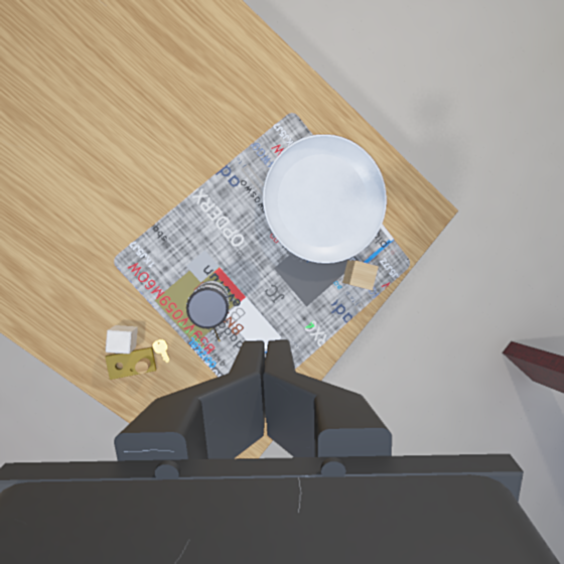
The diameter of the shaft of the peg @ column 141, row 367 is 19 millimeters.
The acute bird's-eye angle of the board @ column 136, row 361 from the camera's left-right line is 9°.
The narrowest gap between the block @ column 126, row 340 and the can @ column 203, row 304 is 95 millimeters.
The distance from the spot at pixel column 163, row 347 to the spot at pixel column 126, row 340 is 64 millimeters.
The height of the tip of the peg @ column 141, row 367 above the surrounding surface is 19 millimeters.
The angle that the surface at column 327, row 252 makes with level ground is 28°.
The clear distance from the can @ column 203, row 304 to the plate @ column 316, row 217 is 112 millimeters.
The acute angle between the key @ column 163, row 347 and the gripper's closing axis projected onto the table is 70°.
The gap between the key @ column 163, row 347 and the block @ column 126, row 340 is 26 millimeters.
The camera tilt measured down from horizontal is 81°.
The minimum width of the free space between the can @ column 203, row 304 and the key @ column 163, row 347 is 73 millimeters.
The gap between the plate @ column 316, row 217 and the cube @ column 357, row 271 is 6 millimeters.
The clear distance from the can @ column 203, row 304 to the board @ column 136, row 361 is 93 millimeters.
